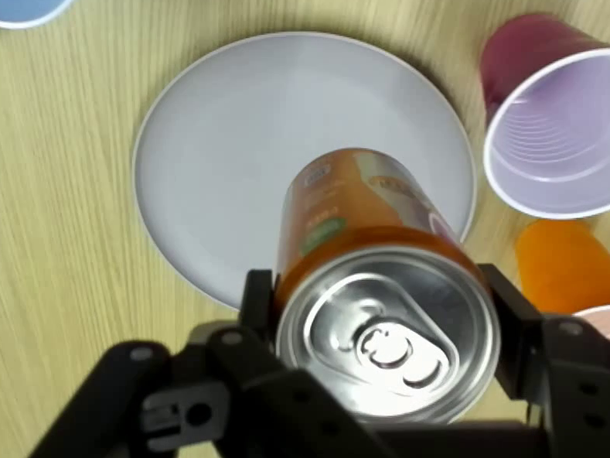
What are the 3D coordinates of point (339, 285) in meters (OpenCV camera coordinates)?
(0.008, 0.013, 0.136)

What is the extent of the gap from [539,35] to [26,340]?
1.817 feet

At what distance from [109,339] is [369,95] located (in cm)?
36.9

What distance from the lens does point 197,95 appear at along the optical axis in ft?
1.351

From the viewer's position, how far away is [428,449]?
0.093 m

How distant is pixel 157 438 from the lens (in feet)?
0.370

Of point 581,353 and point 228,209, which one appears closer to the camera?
point 581,353

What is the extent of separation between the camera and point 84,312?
559 millimetres

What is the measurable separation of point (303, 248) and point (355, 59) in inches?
10.71

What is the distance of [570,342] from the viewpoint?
124 millimetres

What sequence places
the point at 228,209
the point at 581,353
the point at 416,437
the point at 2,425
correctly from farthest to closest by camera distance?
1. the point at 2,425
2. the point at 228,209
3. the point at 581,353
4. the point at 416,437

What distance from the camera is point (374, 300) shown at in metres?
0.137

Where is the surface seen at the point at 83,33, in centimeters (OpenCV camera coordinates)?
(-15.7, -13.9, 39.7)

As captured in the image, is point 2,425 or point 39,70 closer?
point 39,70

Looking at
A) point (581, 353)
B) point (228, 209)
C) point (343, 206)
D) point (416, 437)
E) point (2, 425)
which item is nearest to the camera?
point (416, 437)

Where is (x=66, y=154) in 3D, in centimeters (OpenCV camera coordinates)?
(-19.6, -6.1, 45.5)

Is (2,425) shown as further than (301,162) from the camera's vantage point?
Yes

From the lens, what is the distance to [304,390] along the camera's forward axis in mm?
98

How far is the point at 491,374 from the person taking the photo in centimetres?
14.0

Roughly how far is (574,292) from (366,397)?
298 millimetres

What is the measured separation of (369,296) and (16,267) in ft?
1.615

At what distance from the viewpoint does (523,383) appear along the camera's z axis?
138mm

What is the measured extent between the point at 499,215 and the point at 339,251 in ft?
1.143
